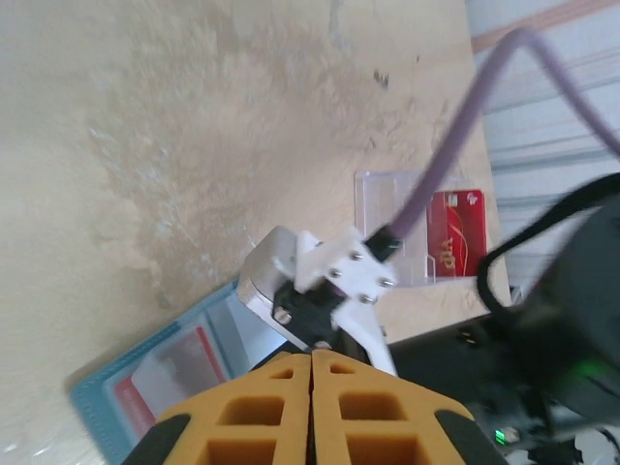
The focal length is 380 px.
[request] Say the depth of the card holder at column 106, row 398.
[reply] 18.4cm
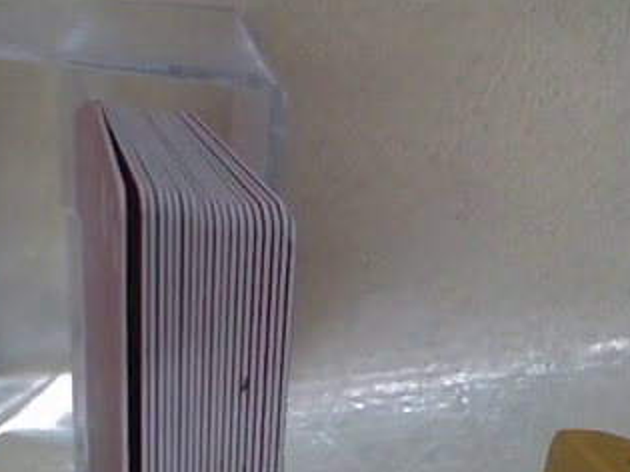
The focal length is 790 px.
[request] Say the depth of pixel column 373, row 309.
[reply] 17.8cm
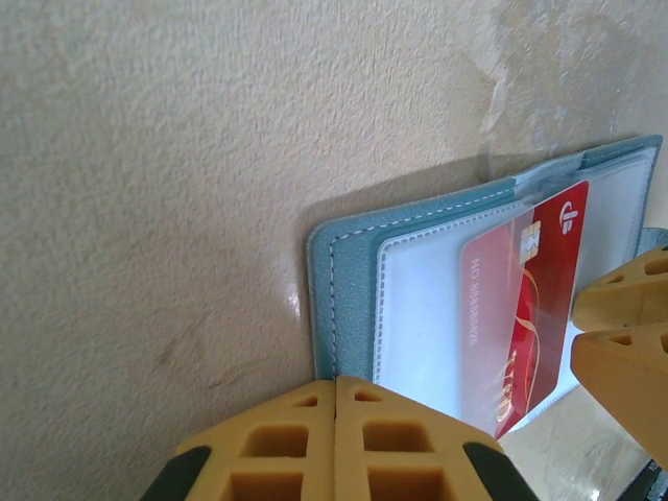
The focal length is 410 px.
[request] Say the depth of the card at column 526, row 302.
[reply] 12.6cm
